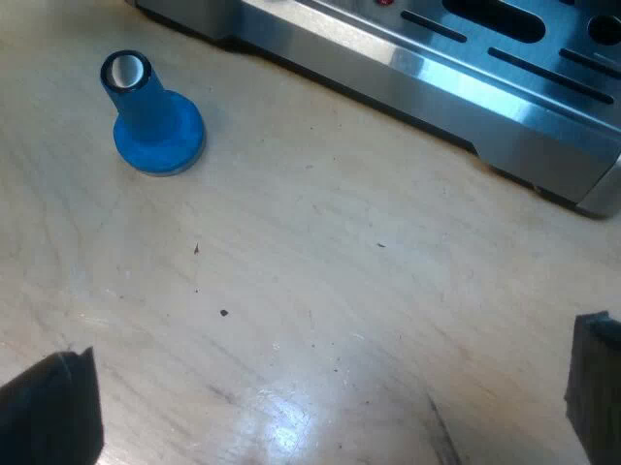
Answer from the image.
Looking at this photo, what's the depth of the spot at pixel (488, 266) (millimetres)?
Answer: Around 328 millimetres.
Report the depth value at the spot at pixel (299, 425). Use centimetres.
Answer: I'd say 30.2 centimetres.
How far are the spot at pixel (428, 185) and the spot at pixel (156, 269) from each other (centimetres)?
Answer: Around 16.0 centimetres.
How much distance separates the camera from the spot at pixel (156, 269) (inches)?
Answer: 12.9 inches.
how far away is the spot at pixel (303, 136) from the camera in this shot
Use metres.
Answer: Depth: 0.351 metres.
